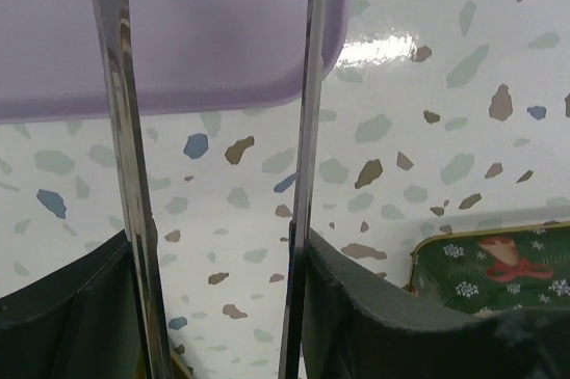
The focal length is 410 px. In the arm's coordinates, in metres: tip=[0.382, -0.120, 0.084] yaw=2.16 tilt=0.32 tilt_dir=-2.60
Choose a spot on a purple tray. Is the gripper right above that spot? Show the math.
Purple tray: at (2, 42)
Where the gripper would land: (223, 139)
Gap right in the image ≈ -0.096 m
Gap up in the image ≈ 0.050 m
Image right, in the arm's axes = (cos(yaw), sin(yaw)) = (cos(2.16), sin(2.16)) = (-0.556, 0.831)
Image up, in the arm's axes = (-sin(yaw), cos(yaw)) = (-0.831, -0.556)
Move = gap right × image right + gap up × image up = -0.096 × (-0.556, 0.831) + 0.050 × (-0.831, -0.556) = (0.012, -0.108) m
New position = tip + move = (0.382, -0.120) + (0.012, -0.108) = (0.394, -0.228) m
Distance to move = √(0.012² + (-0.108)²) = 0.109 m
Lined up (within 0.02 m)? 0.109 ≥ 0.02, so no
